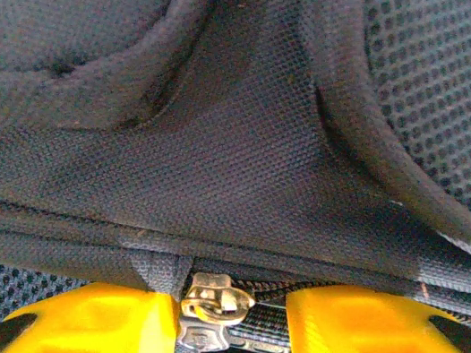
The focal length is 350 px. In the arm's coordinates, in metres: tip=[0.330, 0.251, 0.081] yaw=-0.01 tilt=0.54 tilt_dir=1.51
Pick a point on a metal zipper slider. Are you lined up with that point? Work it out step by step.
Metal zipper slider: at (212, 298)
Spot straight below the gripper: (234, 280)
Gap right in the image ≈ -0.005 m
Gap up in the image ≈ 0.000 m
Image right, in the arm's axes = (cos(yaw), sin(yaw)) = (cos(-0.01), sin(-0.01)) = (1.000, -0.010)
Image up, in the arm's axes = (-sin(yaw), cos(yaw)) = (0.010, 1.000)
Move = gap right × image right + gap up × image up = -0.005 × (1.000, -0.010) + 0.000 × (0.010, 1.000) = (-0.005, 0.000) m
Target = tip + move = (0.330, 0.251) + (-0.005, 0.000) = (0.325, 0.251) m
Distance to move = √((-0.005)² + 0.000²) = 0.005 m
Lined up (within 0.02 m)? 0.005 < 0.02, so yes
